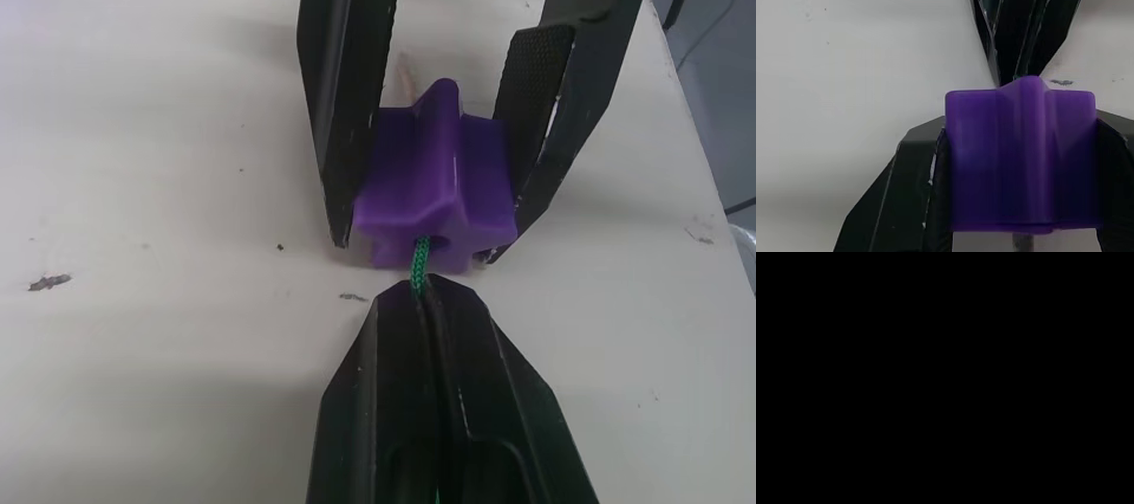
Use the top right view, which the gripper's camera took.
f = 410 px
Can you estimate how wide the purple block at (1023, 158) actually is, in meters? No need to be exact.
0.03 m
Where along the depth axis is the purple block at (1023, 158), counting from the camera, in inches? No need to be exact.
3 in
